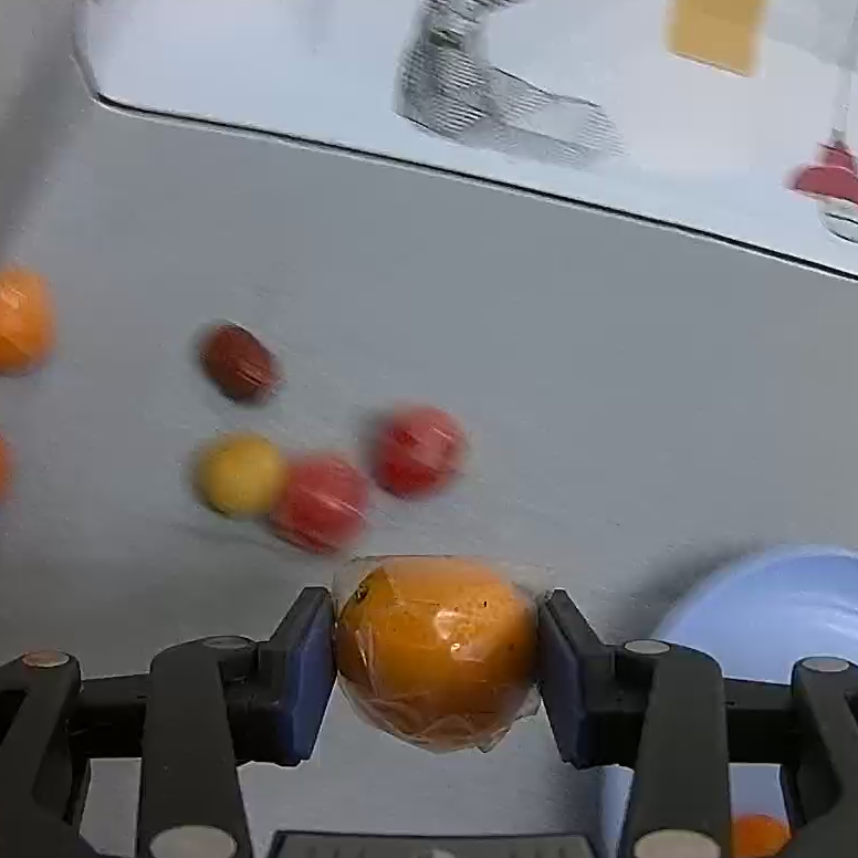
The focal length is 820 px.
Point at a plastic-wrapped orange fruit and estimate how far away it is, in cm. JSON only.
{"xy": [437, 640], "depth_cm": 12.8}
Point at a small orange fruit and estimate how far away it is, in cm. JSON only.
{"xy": [12, 332], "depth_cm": 27.3}
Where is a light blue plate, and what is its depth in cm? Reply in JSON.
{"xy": [768, 610], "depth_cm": 28.8}
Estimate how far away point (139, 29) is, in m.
0.375
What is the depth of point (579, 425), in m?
0.332
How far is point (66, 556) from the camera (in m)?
0.253
